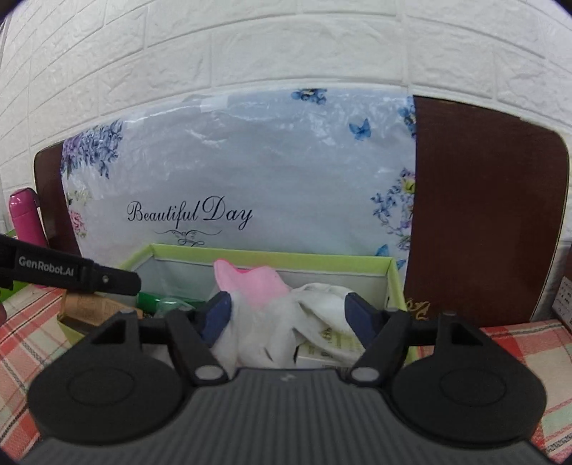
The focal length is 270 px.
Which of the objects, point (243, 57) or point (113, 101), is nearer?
point (243, 57)

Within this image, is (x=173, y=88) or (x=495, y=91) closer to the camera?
(x=495, y=91)

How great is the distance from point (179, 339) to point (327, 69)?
24.5 centimetres

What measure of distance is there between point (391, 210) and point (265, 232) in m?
0.121

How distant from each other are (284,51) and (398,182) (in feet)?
0.545

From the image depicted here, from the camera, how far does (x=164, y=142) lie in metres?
0.249

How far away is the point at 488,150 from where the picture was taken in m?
0.185

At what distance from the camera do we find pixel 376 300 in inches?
9.73

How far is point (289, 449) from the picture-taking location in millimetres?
35

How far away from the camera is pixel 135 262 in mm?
263

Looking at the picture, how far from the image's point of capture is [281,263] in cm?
25.8

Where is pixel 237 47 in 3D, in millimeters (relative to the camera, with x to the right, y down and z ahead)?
(-51, -190, 221)

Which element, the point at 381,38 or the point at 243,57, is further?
the point at 243,57

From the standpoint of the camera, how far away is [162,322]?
8.3 cm

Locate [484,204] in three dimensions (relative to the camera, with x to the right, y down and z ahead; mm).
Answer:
(188, -27, 202)

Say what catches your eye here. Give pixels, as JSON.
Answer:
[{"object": "white carton", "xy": [321, 343]}]

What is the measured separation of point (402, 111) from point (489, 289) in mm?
212

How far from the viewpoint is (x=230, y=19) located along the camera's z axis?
0.210m
